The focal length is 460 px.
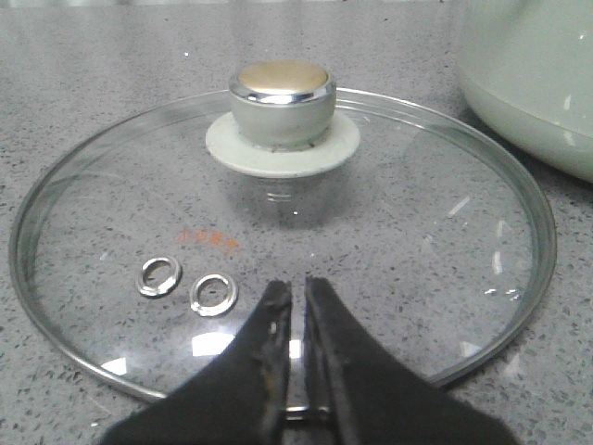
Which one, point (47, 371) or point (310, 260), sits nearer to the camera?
point (47, 371)

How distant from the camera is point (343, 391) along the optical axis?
0.064 m

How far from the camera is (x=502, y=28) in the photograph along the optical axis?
22.7 centimetres

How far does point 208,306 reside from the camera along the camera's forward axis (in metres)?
0.171

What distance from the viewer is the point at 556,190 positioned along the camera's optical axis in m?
0.236

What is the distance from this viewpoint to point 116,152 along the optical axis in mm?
269

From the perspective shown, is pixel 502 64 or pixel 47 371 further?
pixel 502 64

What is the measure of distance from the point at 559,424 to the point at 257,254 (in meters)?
0.119

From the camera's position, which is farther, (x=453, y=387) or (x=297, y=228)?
(x=297, y=228)

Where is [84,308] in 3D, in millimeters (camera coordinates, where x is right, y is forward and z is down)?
(-80, 173, 39)

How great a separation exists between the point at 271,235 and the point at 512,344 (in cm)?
10.3

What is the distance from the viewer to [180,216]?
217mm

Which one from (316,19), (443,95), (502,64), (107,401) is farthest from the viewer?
(316,19)

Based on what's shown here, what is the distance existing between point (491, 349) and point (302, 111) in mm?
110

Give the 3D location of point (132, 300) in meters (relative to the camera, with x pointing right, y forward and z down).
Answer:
(-0.062, 0.175, 0.037)

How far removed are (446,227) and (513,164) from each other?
0.072 metres

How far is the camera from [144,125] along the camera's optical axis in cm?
29.9

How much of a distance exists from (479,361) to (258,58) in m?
0.329

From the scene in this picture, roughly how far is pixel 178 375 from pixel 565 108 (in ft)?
0.638

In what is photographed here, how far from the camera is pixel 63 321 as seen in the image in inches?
6.62

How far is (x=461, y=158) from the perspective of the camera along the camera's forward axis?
10.20 inches

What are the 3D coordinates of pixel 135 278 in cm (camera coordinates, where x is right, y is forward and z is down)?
(-6.5, 18.4, 3.0)

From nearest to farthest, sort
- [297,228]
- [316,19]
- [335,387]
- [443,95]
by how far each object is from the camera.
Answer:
1. [335,387]
2. [297,228]
3. [443,95]
4. [316,19]
